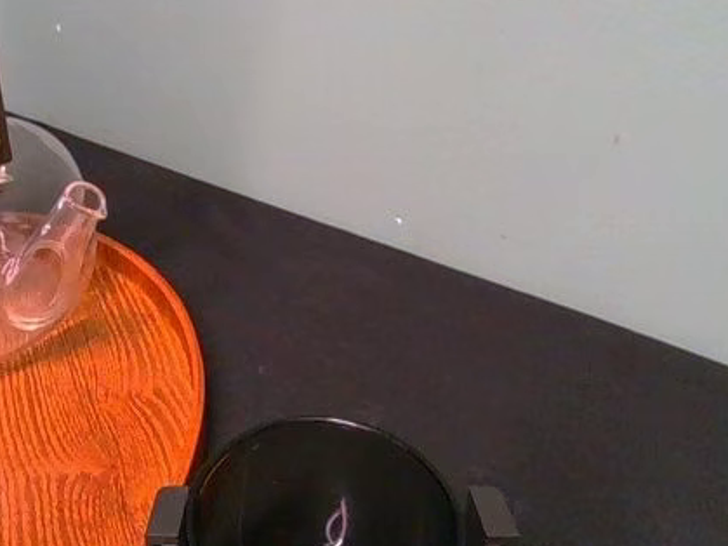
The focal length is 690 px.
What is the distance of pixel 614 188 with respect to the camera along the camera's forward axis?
334mm

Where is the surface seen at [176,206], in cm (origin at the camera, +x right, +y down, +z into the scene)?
(-11.9, -4.2, 42.7)

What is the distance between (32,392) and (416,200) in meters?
0.226

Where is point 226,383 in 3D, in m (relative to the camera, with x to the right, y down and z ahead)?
(-0.058, 0.047, 0.283)

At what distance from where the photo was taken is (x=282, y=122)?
419mm

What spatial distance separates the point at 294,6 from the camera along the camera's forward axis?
0.385 meters

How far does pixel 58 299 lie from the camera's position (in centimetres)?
26.4

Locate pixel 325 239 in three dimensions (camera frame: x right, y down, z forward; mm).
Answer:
(-23, -20, 403)

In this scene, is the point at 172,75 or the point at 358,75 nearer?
the point at 358,75

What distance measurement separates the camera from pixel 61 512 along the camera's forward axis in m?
0.214

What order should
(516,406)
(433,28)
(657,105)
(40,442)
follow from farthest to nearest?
(433,28)
(657,105)
(516,406)
(40,442)

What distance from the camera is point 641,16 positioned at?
0.302 meters

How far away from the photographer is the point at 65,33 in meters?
0.490

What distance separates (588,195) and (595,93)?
0.158 feet

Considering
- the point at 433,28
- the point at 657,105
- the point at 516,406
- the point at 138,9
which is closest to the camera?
the point at 516,406

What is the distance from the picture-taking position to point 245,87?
0.424m

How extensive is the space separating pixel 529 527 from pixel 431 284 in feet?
0.521

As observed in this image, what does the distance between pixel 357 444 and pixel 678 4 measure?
0.229m

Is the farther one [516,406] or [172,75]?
[172,75]

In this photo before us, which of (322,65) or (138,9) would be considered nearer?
(322,65)

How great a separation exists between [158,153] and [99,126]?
64mm

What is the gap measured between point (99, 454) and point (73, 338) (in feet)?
0.246

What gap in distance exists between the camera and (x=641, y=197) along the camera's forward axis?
32.9 cm
